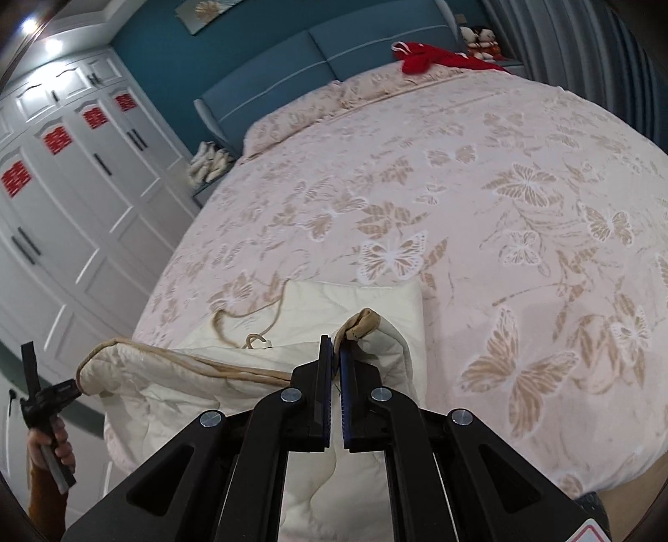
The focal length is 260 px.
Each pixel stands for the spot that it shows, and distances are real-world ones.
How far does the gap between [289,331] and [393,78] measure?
1392 mm

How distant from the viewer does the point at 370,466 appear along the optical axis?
19.1 centimetres

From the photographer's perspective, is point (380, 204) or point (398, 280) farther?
point (380, 204)

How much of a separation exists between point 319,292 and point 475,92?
1.00 meters

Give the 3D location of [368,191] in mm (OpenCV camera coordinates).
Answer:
(70, -188, 522)

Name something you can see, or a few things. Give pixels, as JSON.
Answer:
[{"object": "blue headboard", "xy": [334, 54]}, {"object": "red garment", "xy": [430, 56]}]

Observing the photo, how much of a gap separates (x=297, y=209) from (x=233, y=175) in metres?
0.96

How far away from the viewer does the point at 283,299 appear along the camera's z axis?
396 mm

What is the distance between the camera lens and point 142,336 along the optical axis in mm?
629

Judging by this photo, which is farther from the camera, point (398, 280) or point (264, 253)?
point (264, 253)

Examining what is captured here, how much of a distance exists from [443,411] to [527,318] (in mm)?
134

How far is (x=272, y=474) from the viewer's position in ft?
0.15

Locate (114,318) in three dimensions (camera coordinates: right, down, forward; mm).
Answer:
(-1207, 203, 1028)

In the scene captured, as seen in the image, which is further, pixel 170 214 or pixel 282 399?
pixel 170 214

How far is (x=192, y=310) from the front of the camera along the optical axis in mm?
566

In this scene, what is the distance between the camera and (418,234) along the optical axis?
1.239ft

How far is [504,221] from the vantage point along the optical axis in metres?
0.31

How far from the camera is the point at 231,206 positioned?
36.32 inches
